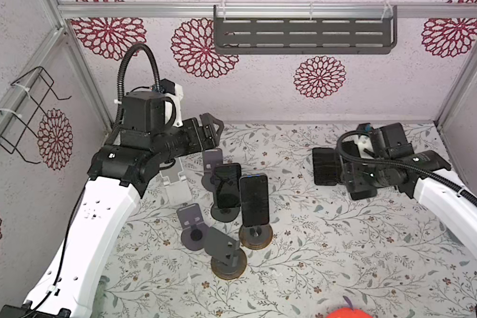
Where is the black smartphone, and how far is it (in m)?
(325, 171), 1.102 m
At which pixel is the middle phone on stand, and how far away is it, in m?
(255, 188), 0.868 m
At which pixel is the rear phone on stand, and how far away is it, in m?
(227, 178), 1.069 m
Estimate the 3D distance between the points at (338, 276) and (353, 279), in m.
0.04
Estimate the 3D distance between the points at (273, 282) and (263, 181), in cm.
26.1
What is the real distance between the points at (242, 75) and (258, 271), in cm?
60.8
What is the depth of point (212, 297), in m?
0.86
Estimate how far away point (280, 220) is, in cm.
99.9
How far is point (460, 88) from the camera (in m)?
1.14
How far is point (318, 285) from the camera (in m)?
0.88
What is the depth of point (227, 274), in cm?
89.1
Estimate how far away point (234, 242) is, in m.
0.88
